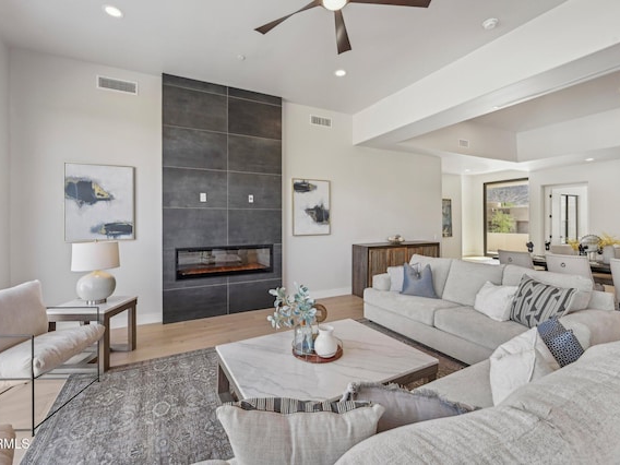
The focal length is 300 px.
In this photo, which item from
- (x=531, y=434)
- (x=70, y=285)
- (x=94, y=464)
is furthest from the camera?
(x=70, y=285)

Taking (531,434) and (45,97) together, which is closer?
(531,434)

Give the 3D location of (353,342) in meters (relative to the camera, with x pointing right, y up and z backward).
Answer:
(0.33, -0.84, -2.28)

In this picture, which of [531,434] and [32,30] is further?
[32,30]

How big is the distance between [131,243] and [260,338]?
2521mm

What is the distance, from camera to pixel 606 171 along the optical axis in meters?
6.40

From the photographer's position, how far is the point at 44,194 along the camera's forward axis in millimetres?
3376

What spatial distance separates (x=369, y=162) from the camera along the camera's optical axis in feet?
19.0

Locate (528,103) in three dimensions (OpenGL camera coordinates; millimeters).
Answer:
(3634, 2156, -5072)

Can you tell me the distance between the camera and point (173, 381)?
8.01ft

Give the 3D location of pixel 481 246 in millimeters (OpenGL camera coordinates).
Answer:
(5516, -438, -9755)

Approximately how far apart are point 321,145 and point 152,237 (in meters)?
3.12

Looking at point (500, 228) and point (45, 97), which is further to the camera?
point (500, 228)

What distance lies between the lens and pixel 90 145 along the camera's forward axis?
11.7 ft

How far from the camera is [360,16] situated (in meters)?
2.87

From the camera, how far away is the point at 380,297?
360cm

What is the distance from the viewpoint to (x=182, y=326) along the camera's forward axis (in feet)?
12.4

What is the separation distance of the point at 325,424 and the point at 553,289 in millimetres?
2589

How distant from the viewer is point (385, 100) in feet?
15.8

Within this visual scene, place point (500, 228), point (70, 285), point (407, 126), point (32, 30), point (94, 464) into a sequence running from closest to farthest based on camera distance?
point (94, 464)
point (32, 30)
point (70, 285)
point (407, 126)
point (500, 228)

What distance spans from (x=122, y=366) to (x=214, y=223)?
2.08 meters

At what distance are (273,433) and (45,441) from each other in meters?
2.03

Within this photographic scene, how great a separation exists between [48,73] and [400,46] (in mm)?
4093
